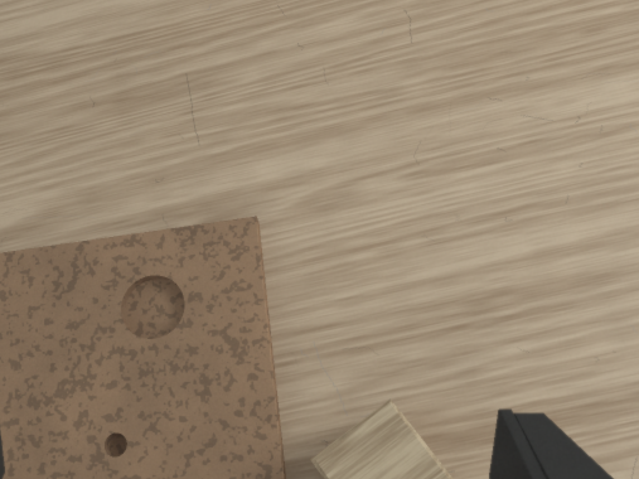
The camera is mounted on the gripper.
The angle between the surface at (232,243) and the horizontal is 0°.
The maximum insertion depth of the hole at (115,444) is 0.6 cm.
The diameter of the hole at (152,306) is 2.8 cm.
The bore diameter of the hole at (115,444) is 0.9 cm.
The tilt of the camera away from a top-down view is 19°.
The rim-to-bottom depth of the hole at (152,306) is 0.6 cm.
